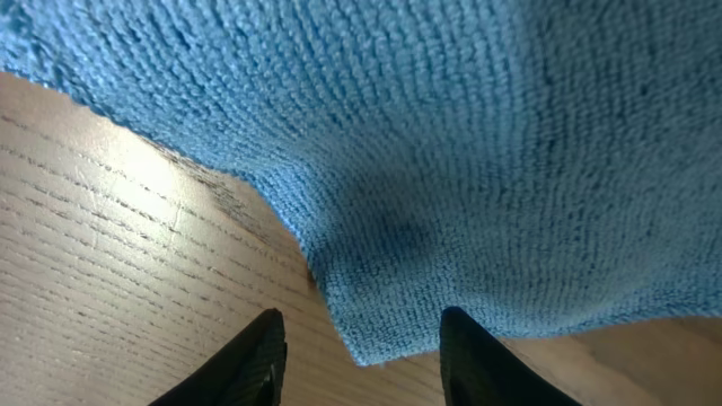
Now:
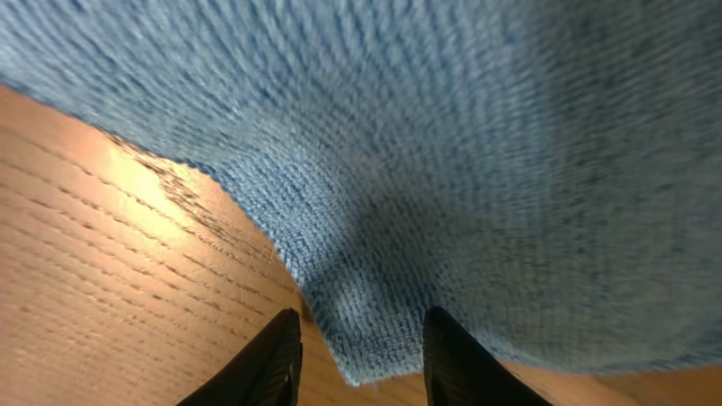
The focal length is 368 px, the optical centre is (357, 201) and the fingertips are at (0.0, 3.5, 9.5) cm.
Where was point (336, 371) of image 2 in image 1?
[347, 352]
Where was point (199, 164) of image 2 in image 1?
[242, 173]
